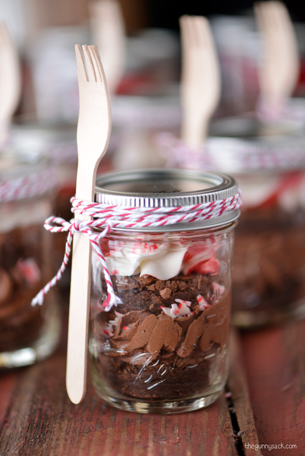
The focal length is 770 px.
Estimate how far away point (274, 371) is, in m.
0.42
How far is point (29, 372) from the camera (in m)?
0.42
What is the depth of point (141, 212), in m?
0.35
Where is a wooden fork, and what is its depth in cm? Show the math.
Position in the image: (86, 186)
Edge pixels: (73, 402), (94, 47)
Size in pixels = sqrt((94 - 73)^2 + (402 - 47)^2) = 356 px
Actual size: about 16.6 cm
Depth = focal length * actual size / size in pixels = 770 * 16.6 / 356 = 35.9 cm
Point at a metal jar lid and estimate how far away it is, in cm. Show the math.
Position in the image: (167, 192)
Edge pixels: (96, 186), (235, 194)
Size in pixels = sqrt((235 - 96)^2 + (194 - 186)^2) = 139 px
Actual size: about 6.8 cm
Depth = focal length * actual size / size in pixels = 770 * 6.8 / 139 = 37.7 cm
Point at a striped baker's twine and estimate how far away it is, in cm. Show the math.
Position in the image: (126, 222)
Edge pixels: (32, 301), (239, 193)
Size in pixels = sqrt((239 - 32)^2 + (301 - 193)^2) = 233 px
Actual size: about 10.7 cm
Depth = focal length * actual size / size in pixels = 770 * 10.7 / 233 = 35.4 cm
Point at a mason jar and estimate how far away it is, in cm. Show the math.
Position in the image: (164, 293)
Edge pixels: (154, 411), (174, 171)
Size in pixels = sqrt((174 - 154)^2 + (411 - 171)^2) = 241 px
Actual size: about 11.4 cm
Depth = focal length * actual size / size in pixels = 770 * 11.4 / 241 = 36.4 cm
